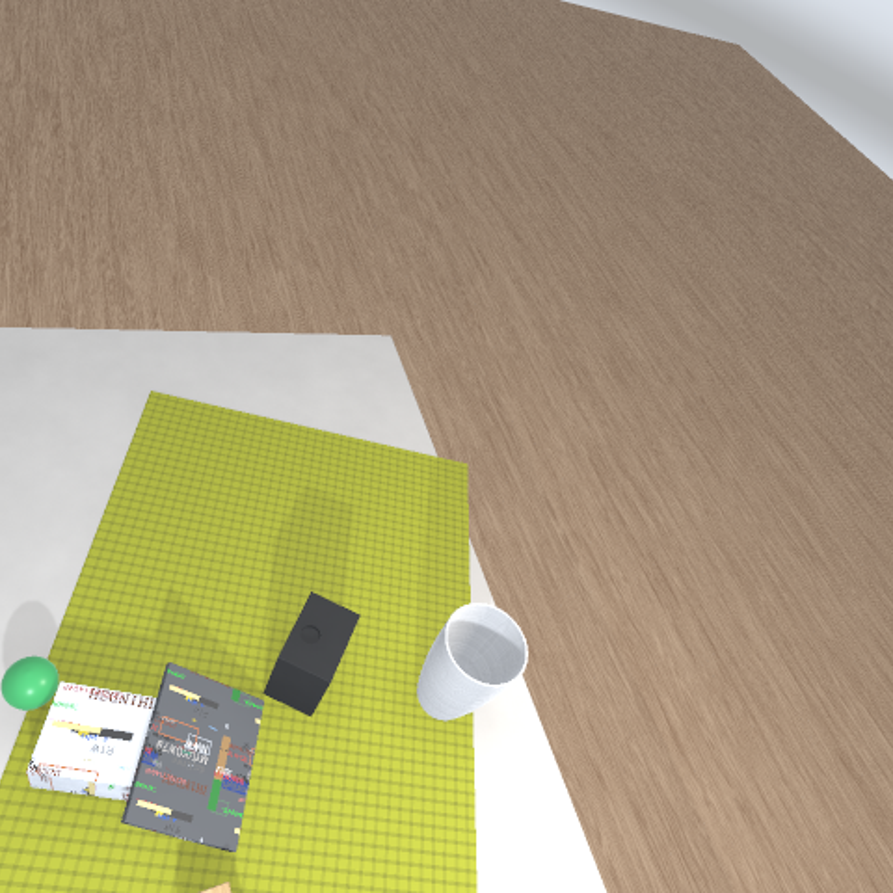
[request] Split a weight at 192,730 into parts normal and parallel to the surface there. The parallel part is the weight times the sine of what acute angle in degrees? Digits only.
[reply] 29
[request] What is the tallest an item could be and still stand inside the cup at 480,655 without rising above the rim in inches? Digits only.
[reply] 4.3
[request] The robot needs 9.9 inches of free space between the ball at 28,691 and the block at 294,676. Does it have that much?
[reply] no
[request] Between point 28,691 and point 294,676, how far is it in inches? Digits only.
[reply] 7.8
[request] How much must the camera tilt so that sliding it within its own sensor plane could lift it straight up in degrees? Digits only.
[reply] 45
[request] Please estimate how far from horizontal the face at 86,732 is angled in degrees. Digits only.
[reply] 0
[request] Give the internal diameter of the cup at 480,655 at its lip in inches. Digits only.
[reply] 2.7
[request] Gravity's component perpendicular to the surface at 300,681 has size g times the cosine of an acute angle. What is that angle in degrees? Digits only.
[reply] 90
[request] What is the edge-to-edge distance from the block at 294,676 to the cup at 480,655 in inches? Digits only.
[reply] 2.6
